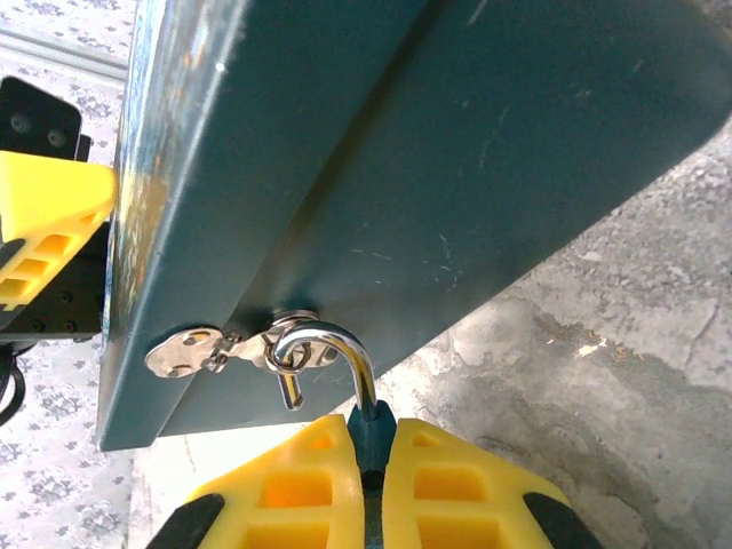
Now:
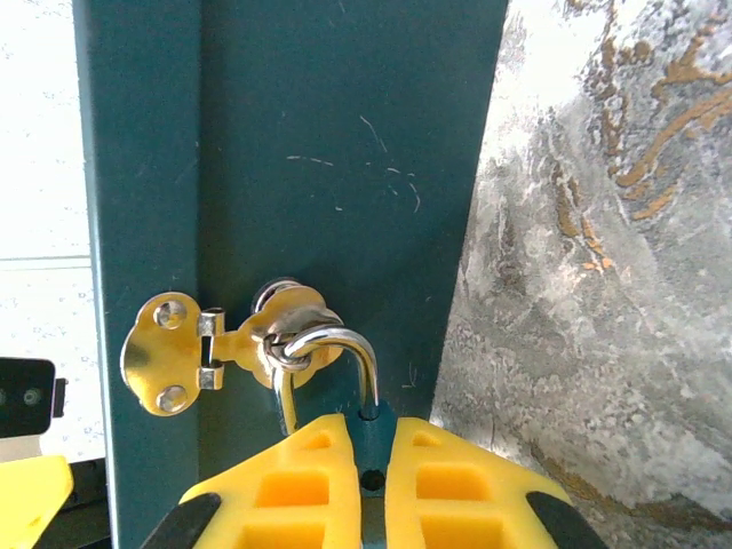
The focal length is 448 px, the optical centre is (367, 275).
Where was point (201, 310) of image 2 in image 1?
moved
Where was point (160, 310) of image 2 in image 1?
moved
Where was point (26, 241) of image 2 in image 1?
[26, 17]
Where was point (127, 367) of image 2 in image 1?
moved
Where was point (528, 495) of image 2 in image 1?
on the gripper
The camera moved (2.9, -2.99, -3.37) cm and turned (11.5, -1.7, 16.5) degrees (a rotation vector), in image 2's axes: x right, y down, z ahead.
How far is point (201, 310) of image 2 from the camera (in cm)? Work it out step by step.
In image 1: it moved, so can't triangulate
Depth ≈ 9.1 cm
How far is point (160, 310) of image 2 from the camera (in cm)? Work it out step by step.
In image 1: it moved, so can't triangulate
Depth ≈ 8.6 cm
